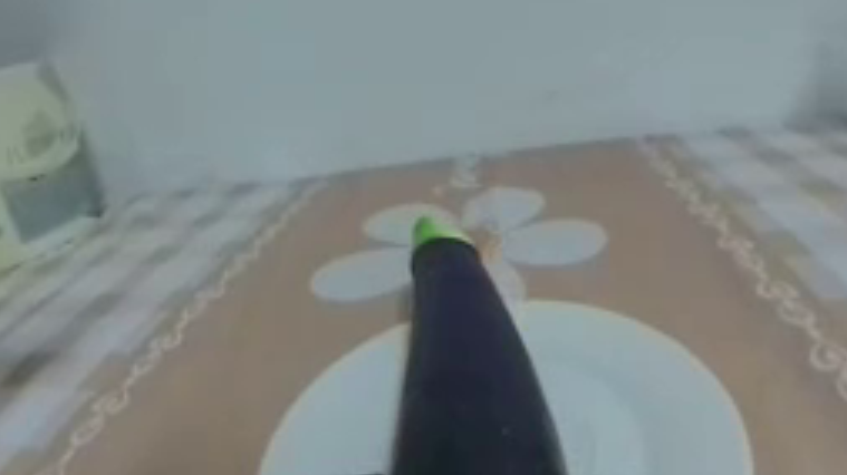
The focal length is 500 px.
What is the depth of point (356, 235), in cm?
35.7
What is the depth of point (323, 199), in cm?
44.2
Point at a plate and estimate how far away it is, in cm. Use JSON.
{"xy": [671, 406], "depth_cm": 16.4}
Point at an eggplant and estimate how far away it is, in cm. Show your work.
Location: (470, 389)
Edges: (393, 446), (560, 446)
Size in the image = 560 - 393 = 167 px
Real size ≈ 3.9 cm
Depth = focal length * real size / size in the image = 500 * 3.9 / 167 = 11.7 cm
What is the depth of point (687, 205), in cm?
32.6
